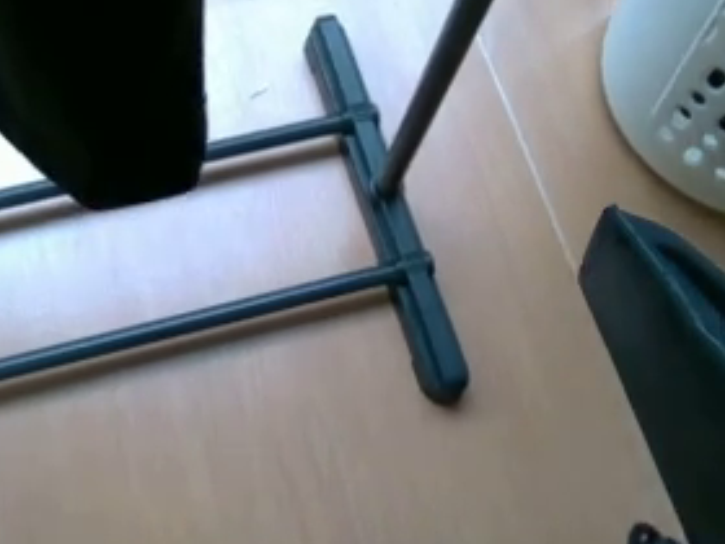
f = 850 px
| point (x=50, y=540) camera depth | 25.2 in |
| depth to point (x=130, y=470) | 26.4 in |
| point (x=591, y=477) depth (from camera) | 29.6 in |
| measured distance point (x=151, y=397) to point (x=591, y=477) | 14.8 in |
| farther from camera (point (x=291, y=99) vs point (x=327, y=529)) | point (x=291, y=99) |
| lens-to-point (x=151, y=397) distance | 27.3 in |
| point (x=444, y=164) camera depth | 32.6 in |
| range point (x=291, y=99) to point (x=50, y=540) | 17.9 in |
